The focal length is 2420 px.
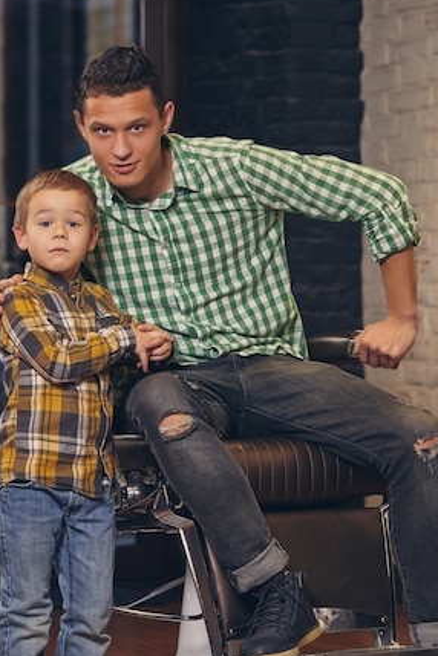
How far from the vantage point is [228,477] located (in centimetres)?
445

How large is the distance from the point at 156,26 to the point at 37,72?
388 millimetres

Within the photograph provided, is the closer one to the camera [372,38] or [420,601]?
[420,601]

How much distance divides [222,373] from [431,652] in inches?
28.0

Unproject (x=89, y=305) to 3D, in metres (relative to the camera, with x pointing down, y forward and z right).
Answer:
(-0.04, 4.70, -0.25)

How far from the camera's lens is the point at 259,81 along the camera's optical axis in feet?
23.1

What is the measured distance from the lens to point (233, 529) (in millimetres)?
4441

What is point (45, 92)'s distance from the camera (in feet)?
23.9

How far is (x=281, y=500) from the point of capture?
4650 mm

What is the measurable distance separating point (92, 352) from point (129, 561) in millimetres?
2788

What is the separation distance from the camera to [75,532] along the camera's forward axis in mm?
4622

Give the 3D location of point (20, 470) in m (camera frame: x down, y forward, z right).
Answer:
(0.27, 4.51, -0.37)

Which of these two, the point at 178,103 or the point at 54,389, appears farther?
the point at 178,103

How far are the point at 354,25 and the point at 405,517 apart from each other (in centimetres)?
278

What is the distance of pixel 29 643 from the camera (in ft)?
15.0

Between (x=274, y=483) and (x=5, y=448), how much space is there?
1.70ft

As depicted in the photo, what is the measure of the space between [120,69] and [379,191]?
0.57 meters

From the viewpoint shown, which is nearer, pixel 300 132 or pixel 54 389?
pixel 54 389

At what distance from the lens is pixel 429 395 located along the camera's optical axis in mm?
6817

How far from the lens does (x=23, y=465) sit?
4.51 meters

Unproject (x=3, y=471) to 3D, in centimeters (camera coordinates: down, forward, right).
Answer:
(27, 453, -40)
